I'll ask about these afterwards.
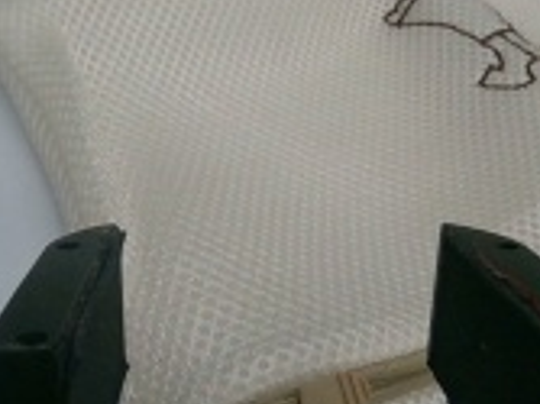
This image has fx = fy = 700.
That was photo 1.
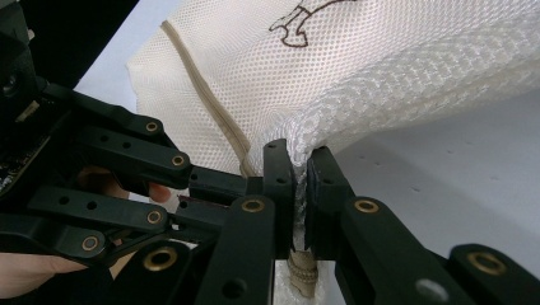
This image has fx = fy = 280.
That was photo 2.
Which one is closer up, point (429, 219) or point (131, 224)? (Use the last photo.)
point (131, 224)
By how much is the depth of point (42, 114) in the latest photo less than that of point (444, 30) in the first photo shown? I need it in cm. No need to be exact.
18
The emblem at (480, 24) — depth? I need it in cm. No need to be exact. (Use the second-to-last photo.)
30
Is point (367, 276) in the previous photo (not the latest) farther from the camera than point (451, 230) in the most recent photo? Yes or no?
Yes.
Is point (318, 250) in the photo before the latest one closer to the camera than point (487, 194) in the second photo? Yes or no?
No.
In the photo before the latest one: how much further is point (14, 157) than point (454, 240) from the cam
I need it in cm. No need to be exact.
12
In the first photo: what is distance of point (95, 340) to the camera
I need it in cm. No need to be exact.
8
